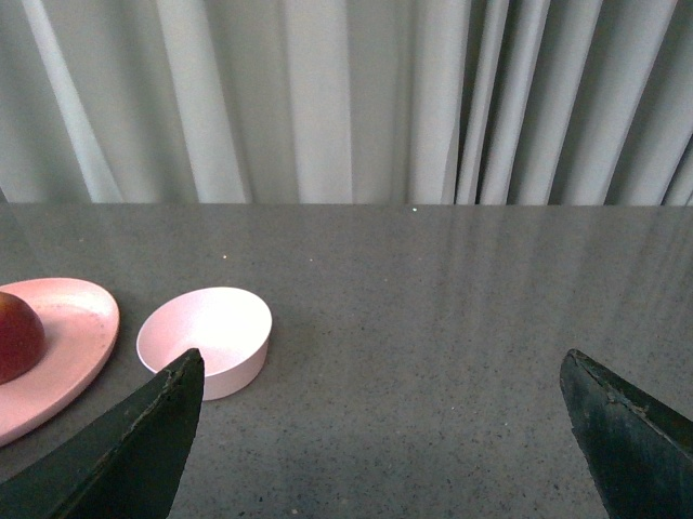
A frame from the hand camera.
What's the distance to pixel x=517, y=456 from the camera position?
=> 33 cm.
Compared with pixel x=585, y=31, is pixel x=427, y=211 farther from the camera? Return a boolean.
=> True
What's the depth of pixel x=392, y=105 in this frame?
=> 63 cm.
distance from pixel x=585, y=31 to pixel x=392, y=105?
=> 26 cm.
